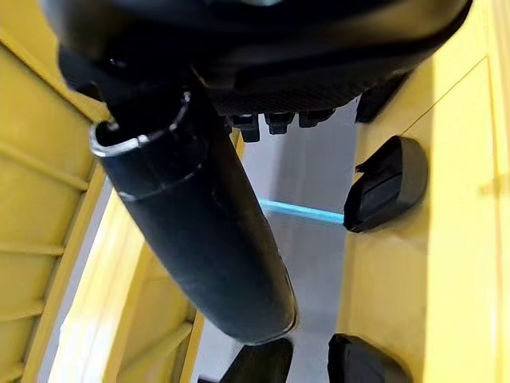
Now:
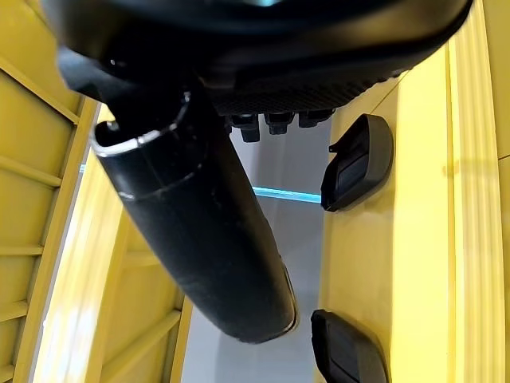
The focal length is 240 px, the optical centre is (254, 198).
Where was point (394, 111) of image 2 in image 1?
[429, 133]
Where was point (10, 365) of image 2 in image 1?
[21, 363]
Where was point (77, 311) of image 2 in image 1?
[98, 317]
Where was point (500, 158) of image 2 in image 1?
out of view
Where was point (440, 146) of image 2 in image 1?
[483, 168]
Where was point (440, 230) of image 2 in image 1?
[484, 257]
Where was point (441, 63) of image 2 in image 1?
[483, 83]
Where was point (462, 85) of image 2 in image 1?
[506, 106]
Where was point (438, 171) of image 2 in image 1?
[481, 194]
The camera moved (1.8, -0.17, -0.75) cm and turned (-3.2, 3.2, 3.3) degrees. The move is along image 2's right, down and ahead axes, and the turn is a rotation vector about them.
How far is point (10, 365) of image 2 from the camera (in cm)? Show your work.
In image 1: (21, 363)
Lens distortion: too large to triangulate
Estimated depth: about 60.8 cm
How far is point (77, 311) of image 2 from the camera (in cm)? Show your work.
In image 1: (98, 317)
Lens distortion: small
With the camera's turn undone = (98, 317) rotated by (3.2, -3.2, -3.3) degrees = (90, 314)
Shift in x = 90 - 77 = 13 px
Pixels from centre = 90 - 254 = -164 px
Depth = (focal length * move right - pixels from centre * move ahead) / shift = (240 * 1.8 - (-164) * (-0.75)) / 13 = (432 - 123) / 13 = 309 / 13 = 23.8 cm
